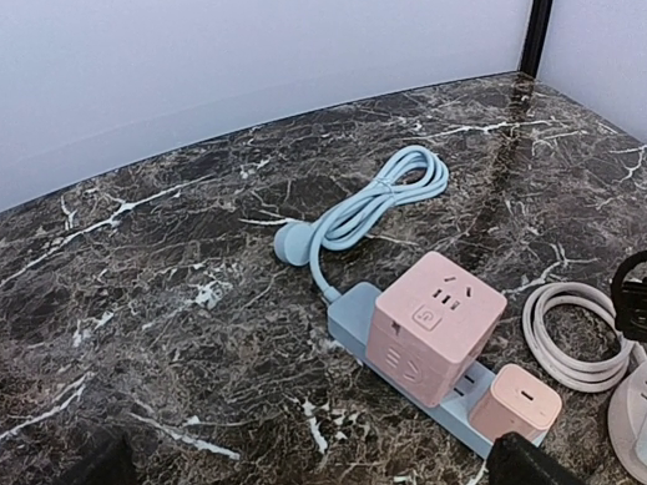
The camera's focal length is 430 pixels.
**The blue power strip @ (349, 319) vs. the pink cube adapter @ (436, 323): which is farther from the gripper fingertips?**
The blue power strip.

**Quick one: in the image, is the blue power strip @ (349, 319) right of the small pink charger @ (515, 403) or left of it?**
Left.

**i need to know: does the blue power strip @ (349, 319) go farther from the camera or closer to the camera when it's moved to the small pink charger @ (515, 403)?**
Closer.

